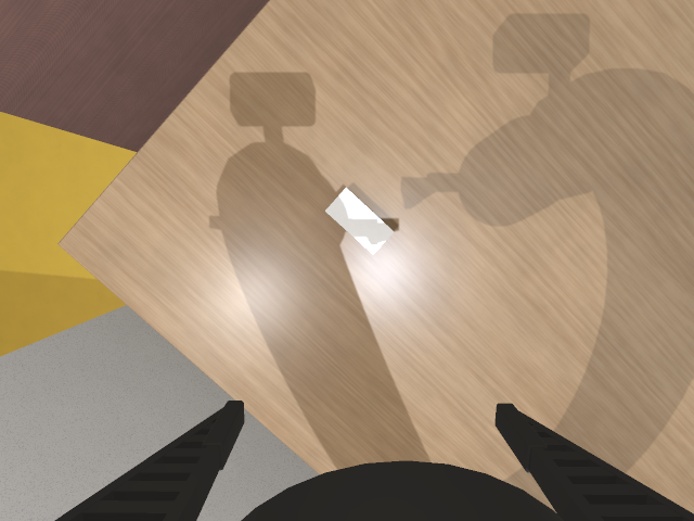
Query: Has point (335, 191) got more than 30 inches of space between it and the camera?
Result: No.
Query: Determine the distance from the block at (359, 220) to point (605, 129). Report lengths in inches. A rough figure will do. Write numbers in words.
Result: Eleven inches.
Query: How far is point (395, 98) from where the picture was taken? Report lengths in inches. A rough figure will do. Write numbers in words.
Result: Fifteen inches.
Query: depth from camera for point (338, 217)
Report lengths in inches. A rough figure will do. Write numbers in words.
Result: Fourteen inches.
Query: What's the camera depth reading for the block at (359, 220)? Report lengths in inches. A rough figure will do. Write numbers in words.
Result: Fourteen inches.
Query: Depth estimate for point (132, 206), please. Report lengths in inches. A rough figure will do. Write numbers in words.
Result: Fifteen inches.
Query: What is the Euclidean distance between point (305, 314) and point (132, 206)? Report lengths in inches. A rough figure will do. Write numbers in words.
Result: Nine inches.
